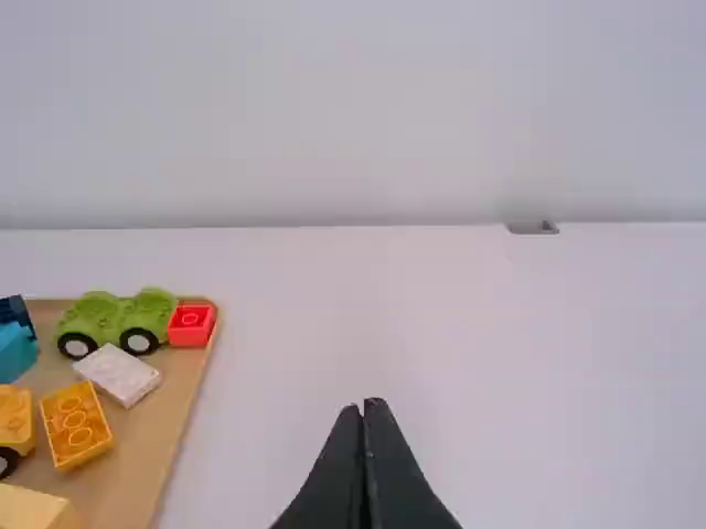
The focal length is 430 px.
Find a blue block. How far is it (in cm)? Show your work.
Location: (18, 347)
Endpoints: (19, 323), (19, 376)
Span in the image = 376 - 323 = 53 px
Actual span ≈ 4.2 cm
Distance = focal length * actual span / span in the image = 430 * 4.2 / 53 = 34.1 cm
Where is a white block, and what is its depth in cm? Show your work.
Location: (114, 369)
Endpoints: (104, 390), (129, 355)
Span in the image = sqrt((129 - 104)^2 + (390 - 355)^2) = 43 px
Actual span ≈ 3.2 cm
Distance = focal length * actual span / span in the image = 430 * 3.2 / 43 = 32.0 cm
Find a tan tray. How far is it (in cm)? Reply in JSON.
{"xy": [114, 490], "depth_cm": 26.5}
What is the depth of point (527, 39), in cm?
48.0
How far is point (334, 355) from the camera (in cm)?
37.0
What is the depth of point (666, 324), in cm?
40.5
